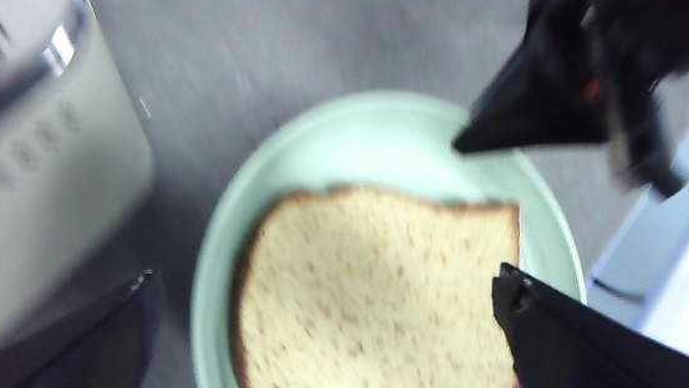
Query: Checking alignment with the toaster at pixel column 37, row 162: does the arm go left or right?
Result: left
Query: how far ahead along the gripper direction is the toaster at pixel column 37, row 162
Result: 14.3 centimeters
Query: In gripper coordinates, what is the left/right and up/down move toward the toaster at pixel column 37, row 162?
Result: left by 14.1 centimeters and down by 2.1 centimeters
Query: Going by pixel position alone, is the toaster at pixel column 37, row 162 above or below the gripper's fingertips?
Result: above
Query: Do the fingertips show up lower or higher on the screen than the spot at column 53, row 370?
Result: higher
